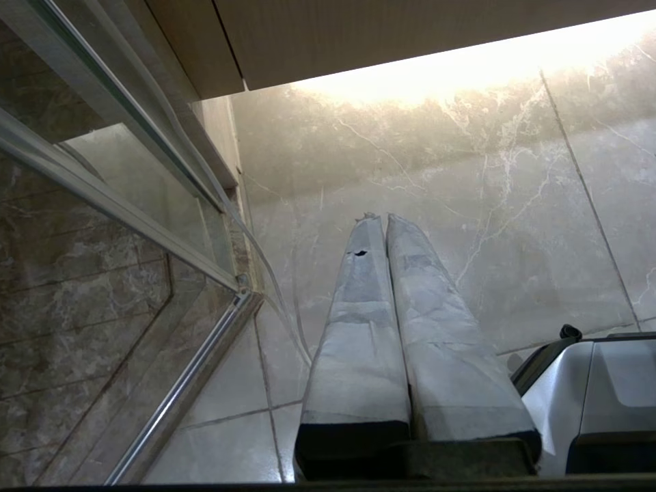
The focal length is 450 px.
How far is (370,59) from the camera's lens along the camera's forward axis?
1.771ft

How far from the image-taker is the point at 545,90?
0.78 meters

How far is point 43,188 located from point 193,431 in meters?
0.47

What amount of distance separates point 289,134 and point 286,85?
98 millimetres

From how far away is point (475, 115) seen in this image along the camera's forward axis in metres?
0.77

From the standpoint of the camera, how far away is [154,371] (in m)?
0.65

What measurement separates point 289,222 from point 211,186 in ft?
0.48

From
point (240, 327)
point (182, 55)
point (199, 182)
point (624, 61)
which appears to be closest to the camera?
point (182, 55)

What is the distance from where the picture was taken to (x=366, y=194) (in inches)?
29.16

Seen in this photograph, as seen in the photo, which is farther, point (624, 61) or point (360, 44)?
point (624, 61)

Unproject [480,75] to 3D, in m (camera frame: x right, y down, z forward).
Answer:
(0.277, -0.309, 0.791)

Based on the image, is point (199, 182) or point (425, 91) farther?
point (425, 91)

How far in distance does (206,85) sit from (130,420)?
473 mm

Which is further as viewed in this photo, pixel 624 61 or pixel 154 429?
pixel 624 61

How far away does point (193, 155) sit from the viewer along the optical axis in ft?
1.84

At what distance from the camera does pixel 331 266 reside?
710 millimetres

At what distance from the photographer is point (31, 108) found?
0.24m

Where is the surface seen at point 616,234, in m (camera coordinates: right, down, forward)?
(0.475, -0.019, 0.702)

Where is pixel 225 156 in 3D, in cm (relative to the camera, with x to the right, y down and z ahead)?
(-14.8, -12.9, 64.7)

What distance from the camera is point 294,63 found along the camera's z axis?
53.5 centimetres

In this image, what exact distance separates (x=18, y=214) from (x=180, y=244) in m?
0.46

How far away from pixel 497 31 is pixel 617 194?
0.37 meters

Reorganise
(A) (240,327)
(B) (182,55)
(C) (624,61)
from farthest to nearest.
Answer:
(C) (624,61) > (A) (240,327) > (B) (182,55)
